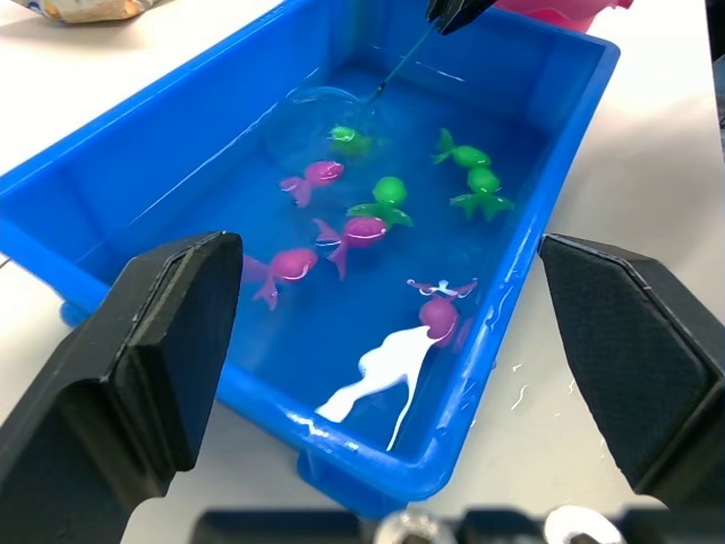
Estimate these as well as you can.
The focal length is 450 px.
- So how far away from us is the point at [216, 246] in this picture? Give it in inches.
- 3.1 in
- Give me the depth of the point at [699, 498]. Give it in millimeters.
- 58 mm
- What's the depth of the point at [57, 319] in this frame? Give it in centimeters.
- 21.0 cm
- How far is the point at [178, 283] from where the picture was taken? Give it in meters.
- 0.066 m
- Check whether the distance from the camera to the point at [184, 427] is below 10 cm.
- yes
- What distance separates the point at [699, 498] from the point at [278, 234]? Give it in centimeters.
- 20.6 cm
